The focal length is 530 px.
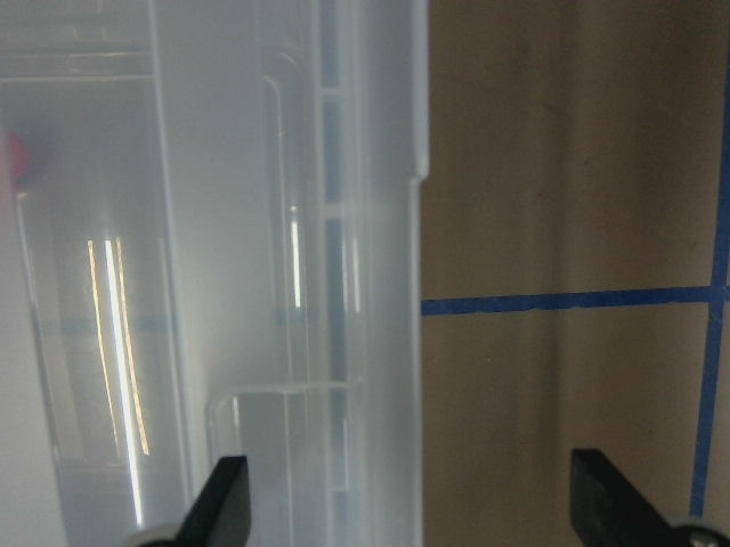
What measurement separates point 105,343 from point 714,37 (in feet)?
1.30

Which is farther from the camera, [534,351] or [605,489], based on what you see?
[534,351]

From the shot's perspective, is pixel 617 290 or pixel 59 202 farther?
pixel 617 290

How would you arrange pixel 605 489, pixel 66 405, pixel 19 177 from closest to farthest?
1. pixel 605 489
2. pixel 19 177
3. pixel 66 405

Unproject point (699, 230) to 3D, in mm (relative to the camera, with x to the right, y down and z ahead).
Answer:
(202, -26, 321)

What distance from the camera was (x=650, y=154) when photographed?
311 millimetres

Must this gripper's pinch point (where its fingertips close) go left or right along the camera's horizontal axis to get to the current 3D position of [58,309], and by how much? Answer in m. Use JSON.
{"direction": "left", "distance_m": 0.193}

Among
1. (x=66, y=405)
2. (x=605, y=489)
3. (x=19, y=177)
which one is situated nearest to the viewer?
(x=605, y=489)

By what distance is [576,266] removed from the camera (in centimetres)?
32.2

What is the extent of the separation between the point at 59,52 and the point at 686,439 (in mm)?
443

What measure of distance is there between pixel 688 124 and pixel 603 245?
0.275ft

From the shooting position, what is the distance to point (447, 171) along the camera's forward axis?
0.31 meters

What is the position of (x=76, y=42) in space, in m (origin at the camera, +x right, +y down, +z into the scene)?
(-0.155, -0.124, 0.282)

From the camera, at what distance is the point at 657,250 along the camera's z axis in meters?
0.32

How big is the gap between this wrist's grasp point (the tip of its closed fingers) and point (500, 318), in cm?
18.2

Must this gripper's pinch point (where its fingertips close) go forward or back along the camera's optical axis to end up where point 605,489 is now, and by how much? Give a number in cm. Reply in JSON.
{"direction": "back", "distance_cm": 3.7}

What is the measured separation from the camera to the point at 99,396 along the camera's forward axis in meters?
0.32

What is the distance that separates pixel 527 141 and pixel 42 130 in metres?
0.27

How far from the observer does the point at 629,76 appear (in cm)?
30.2

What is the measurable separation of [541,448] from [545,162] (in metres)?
0.18

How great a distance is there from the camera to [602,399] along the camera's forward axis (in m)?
0.34

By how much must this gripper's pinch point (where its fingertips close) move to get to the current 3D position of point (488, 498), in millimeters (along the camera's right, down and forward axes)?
(68, 91, 189)

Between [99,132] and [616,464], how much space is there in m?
0.38

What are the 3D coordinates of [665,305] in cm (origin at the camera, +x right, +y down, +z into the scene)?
(18.5, 2.0, 32.9)

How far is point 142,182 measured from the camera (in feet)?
0.98

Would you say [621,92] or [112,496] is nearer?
[621,92]

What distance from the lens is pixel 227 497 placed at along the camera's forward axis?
0.410 feet
